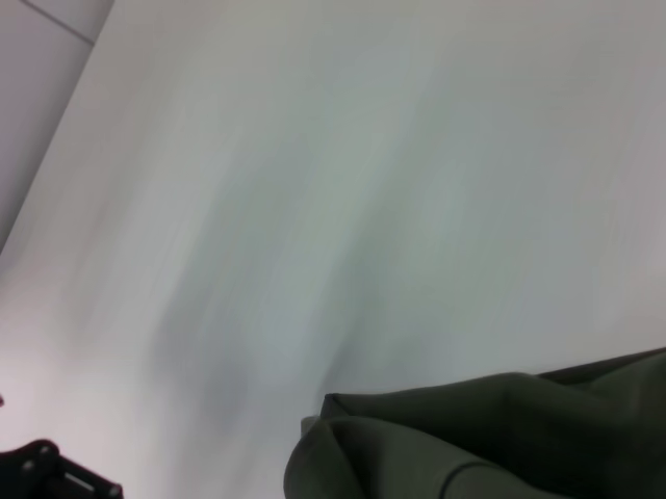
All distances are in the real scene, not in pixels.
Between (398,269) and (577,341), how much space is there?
114mm

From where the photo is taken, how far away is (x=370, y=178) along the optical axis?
1.352 feet

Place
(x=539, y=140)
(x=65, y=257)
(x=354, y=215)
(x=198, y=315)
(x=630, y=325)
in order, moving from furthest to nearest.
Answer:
(x=65, y=257) > (x=198, y=315) > (x=354, y=215) > (x=539, y=140) > (x=630, y=325)

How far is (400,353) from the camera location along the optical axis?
363mm

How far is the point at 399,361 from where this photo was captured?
363 millimetres

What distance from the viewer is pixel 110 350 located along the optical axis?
21.54 inches

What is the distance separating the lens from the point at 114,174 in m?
0.633

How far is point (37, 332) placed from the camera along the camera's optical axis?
63.5cm

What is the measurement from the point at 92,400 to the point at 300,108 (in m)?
0.304

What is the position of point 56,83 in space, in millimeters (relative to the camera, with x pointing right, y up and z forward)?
(-331, 197, 746)

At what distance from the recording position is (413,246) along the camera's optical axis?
37.9 centimetres

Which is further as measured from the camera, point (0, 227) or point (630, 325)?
point (0, 227)

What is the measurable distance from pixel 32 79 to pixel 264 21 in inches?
13.36

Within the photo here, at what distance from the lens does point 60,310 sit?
24.45 inches

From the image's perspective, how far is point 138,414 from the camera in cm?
49.7

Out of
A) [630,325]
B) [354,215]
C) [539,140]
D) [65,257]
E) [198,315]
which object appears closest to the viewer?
[630,325]

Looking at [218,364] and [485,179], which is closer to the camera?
[485,179]

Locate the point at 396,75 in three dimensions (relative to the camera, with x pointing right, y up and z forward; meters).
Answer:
(0.039, 0.119, 0.426)

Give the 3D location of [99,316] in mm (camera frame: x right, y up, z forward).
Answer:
(-217, -59, 574)

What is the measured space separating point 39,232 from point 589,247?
0.596 metres

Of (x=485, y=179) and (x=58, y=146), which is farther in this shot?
(x=58, y=146)

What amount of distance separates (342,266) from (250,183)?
13.2 cm

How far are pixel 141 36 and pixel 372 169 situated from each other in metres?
0.399
